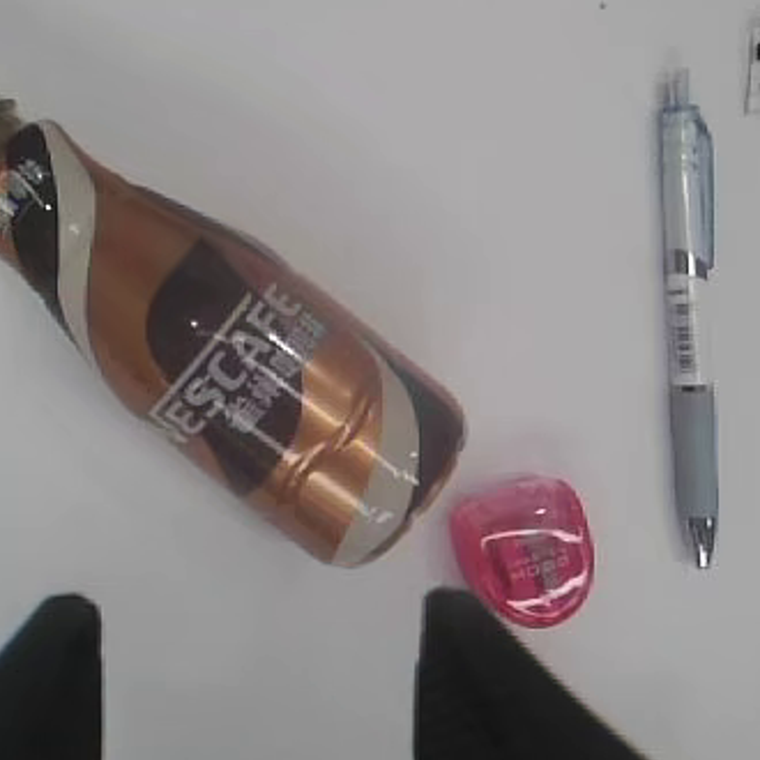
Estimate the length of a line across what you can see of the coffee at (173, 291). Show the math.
True size ≈ 5.0 cm
Endpoints: (104, 379), (226, 226)
Size in pixels = sqrt((226 - 104)^2 + (379 - 226)^2) = 196 px
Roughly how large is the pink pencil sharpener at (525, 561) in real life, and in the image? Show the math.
True size ≈ 4.3 cm
Endpoints: (508, 480), (540, 627)
Size in pixels = sqrt((540 - 508)^2 + (627 - 480)^2) = 150 px
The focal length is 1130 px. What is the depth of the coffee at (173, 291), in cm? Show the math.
Distance from the camera = focal length * true size / size in pixels = 1130 * 5.0 / 196 = 28.8 cm
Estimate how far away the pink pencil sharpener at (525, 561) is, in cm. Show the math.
Distance from the camera = focal length * true size / size in pixels = 1130 * 4.3 / 150 = 32.4 cm
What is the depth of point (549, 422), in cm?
34.4
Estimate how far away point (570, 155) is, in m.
0.34
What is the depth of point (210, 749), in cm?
33.4
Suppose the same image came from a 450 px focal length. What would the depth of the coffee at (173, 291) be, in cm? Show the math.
Distance from the camera = focal length * true size / size in pixels = 450 * 5.0 / 196 = 11.5 cm
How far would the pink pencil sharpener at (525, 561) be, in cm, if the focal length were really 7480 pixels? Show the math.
Distance from the camera = focal length * true size / size in pixels = 7480 * 4.3 / 150 = 214.4 cm
